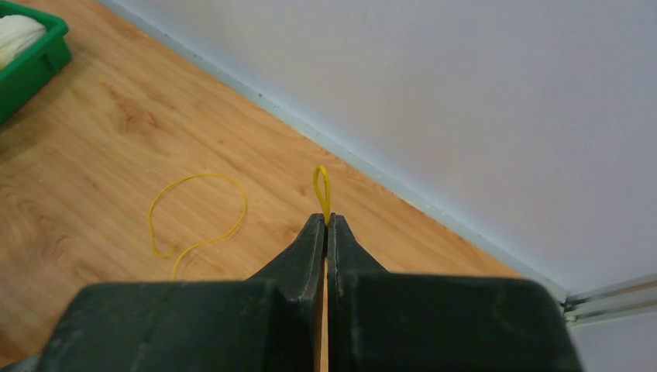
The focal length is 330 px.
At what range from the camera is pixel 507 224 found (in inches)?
19.31

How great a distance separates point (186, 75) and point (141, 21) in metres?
0.168

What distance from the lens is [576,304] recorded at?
50.4 cm

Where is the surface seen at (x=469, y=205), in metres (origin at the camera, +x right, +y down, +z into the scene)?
(0.221, 0.033, 0.507)

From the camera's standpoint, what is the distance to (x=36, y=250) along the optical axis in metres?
0.392

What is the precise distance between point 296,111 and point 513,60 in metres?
0.341

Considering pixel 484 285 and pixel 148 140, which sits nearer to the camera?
pixel 484 285

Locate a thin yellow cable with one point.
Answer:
(321,186)

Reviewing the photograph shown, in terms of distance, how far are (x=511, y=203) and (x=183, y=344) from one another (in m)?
0.509

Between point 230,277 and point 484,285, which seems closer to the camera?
point 484,285

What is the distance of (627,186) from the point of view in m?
0.359

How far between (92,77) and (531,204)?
27.18 inches

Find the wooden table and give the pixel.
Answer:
(197, 213)

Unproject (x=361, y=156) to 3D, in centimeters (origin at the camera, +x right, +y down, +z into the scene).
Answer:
(6.1, -4.7, 56.0)

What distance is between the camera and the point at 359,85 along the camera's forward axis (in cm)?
46.5

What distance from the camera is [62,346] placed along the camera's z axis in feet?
0.101

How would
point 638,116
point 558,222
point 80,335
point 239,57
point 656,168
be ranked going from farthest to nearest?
point 239,57 → point 558,222 → point 656,168 → point 638,116 → point 80,335

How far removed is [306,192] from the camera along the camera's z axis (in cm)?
50.3

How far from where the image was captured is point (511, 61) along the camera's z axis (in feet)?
1.110
